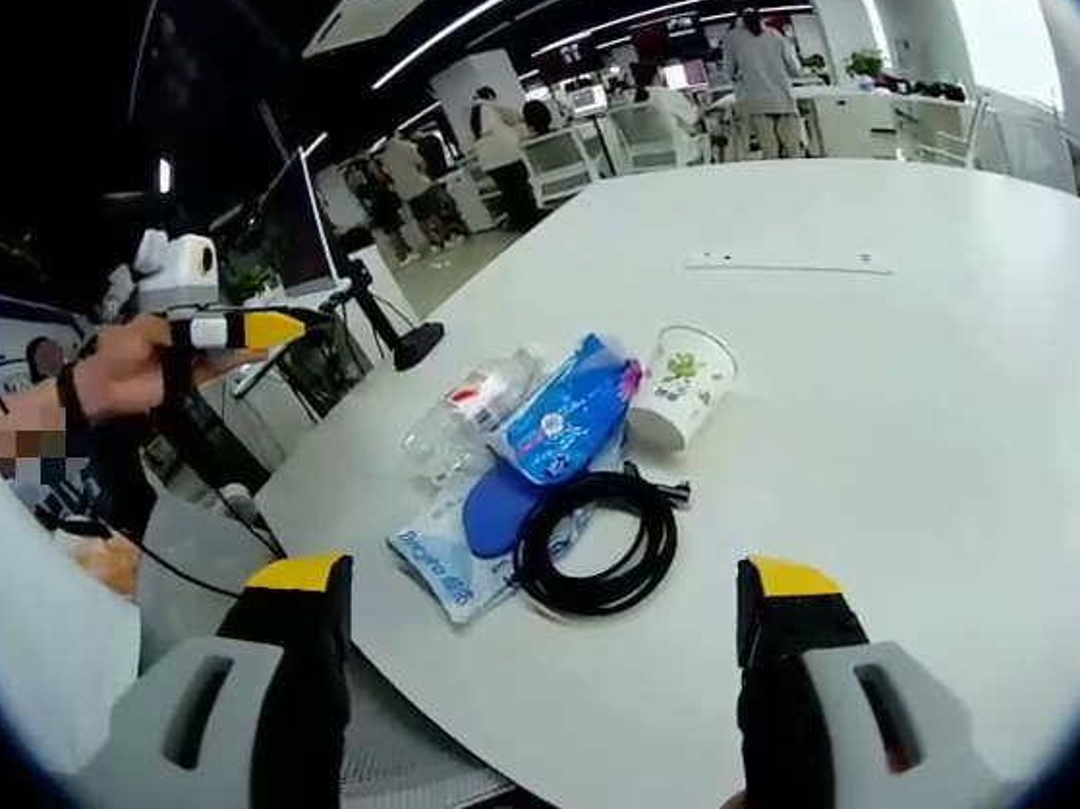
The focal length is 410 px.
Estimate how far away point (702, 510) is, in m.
0.25
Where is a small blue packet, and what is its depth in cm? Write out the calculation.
Location: (565, 423)
Edge pixels: (521, 472), (629, 355)
Span in pixels = √((629 - 521)² + (472 - 355)²) = 159 px
Actual span ≈ 13.3 cm
Depth = focal length × actual span / span in pixels = 410 × 13.3 / 159 = 34.3 cm
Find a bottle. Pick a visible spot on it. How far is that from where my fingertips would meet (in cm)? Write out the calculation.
Where the fingertips would meet: pixel (568, 534), depth ≈ 12.8 cm
Bottle: pixel (445, 443), depth ≈ 38.5 cm
Forward = object depth - fingertip depth = 38.5 - 12.8 = 25.7 cm
Right of the fingertips ≈ -9.7 cm
Down from the fingertips ≈ 1.7 cm
Total distance = √(forward² + right² + down²) = √(25.7² + (-9.7)² + 1.7²) = 27.5 cm
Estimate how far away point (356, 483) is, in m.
0.43
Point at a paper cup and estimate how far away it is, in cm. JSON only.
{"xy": [694, 369], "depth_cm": 28.7}
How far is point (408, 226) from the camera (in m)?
4.18
